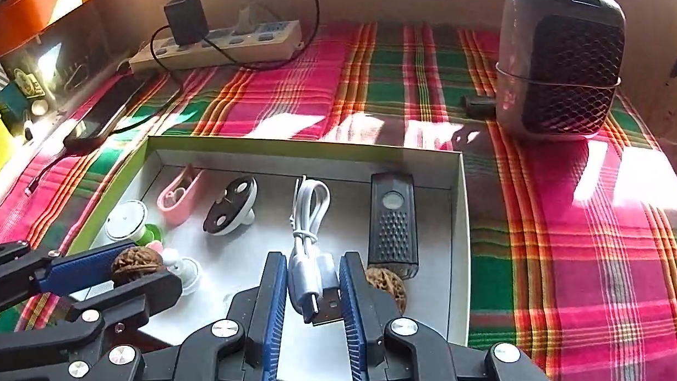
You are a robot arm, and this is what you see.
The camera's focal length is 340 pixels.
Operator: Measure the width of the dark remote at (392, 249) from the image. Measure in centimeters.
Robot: 2.6 cm
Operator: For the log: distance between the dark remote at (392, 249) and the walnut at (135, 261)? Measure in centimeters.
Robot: 12.8 cm
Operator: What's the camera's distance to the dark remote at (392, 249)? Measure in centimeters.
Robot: 17.2 cm
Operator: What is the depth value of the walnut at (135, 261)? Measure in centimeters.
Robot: 13.9 cm
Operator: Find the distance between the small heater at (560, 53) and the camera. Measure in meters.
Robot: 0.178 m
